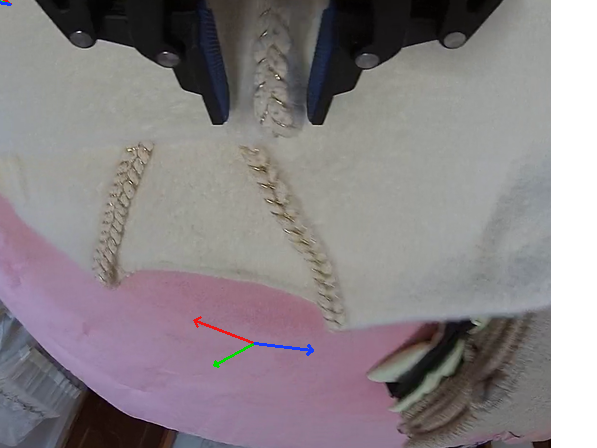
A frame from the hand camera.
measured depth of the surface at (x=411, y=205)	135 millimeters.
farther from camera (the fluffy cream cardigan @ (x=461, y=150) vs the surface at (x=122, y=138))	The surface at (x=122, y=138).
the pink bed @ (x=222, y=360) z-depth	321 millimeters.
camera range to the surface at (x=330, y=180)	137 millimeters.
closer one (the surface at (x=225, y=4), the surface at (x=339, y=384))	The surface at (x=225, y=4).
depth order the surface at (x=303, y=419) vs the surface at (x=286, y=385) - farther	The surface at (x=303, y=419).
